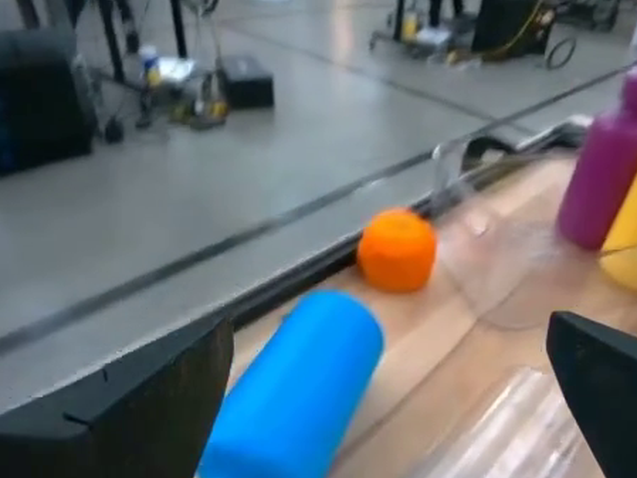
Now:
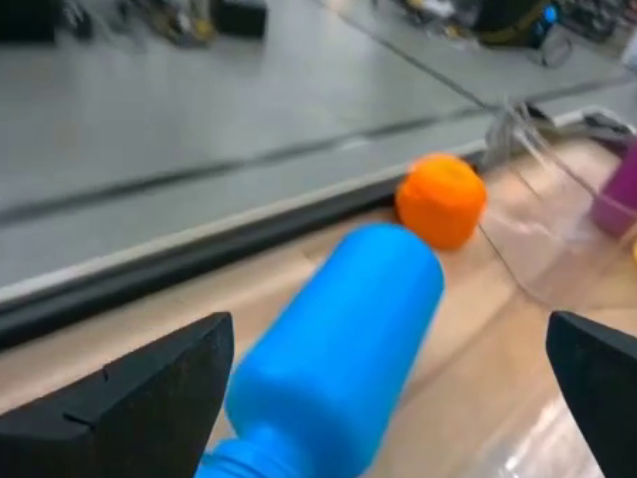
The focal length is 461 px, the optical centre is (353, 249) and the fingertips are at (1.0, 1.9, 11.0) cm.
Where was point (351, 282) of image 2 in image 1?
[290, 350]
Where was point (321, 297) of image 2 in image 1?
[269, 368]
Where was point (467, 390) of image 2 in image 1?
[424, 423]
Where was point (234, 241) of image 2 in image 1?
[229, 314]
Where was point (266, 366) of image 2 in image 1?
[220, 433]
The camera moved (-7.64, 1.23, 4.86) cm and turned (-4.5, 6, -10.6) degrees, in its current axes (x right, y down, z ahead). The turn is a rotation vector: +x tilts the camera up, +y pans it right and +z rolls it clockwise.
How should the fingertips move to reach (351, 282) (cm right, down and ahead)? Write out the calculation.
In image 1: (290, 350)
Lens distortion: small
Corrected for the turn = (290, 350) rotated by (4.5, -6, 10.6) degrees = (227, 297)
Shift in x = 227 - 351 = -124 px
Pixels from centre = 227 - 353 = -126 px
Depth = (focal length × move right - pixels from centre × move ahead) / shift = (461 × (-7.64) - (-126) × 4.86) / (-124) = (-3522.04 - (-612.36)) / (-124) = -2909.68 / (-124) = 23.5 cm
Right of the camera = (x - centre x) × depth / focal length = (351 - 353) × 23.5 / 461 = -0.1 cm
Down from the camera = (y - centre y) × depth / focal length = (282 - 249) × 23.5 / 461 = 1.7 cm
From the fingertips = (right, down, depth) - fingertips = (-0.1, 1.7, 23.5) - (1.0, 1.9, 11.0) = (-1.1, -0.2, 12.5) cm
Between the fingers? no
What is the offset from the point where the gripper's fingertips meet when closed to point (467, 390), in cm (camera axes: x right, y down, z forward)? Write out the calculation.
In image 1: (424, 423)
Lens distortion: small
Corrected for the turn = (424, 423) rotated by (4.5, -6, 10.6) degrees = (346, 387)
Shift in x = 346 - 467 = -121 px
Pixels from centre = 346 - 353 = -7 px
Depth = (focal length × move right - pixels from centre × move ahead) / shift = (461 × (-7.64) - (-7) × 4.86) / (-121) = (-3522.04 - (-34.02)) / (-121) = -3488.02 / (-121) = 28.8 cm
Right of the camera = (x - centre x) × depth / focal length = (467 - 353) × 28.8 / 461 = 7.1 cm
Down from the camera = (y - centre y) × depth / focal length = (390 - 249) × 28.8 / 461 = 8.8 cm
From the fingertips = (right, down, depth) - fingertips = (7.1, 8.8, 28.8) - (1.0, 1.9, 11.0) = (6.1, 6.9, 17.8) cm
Between the fingers? no
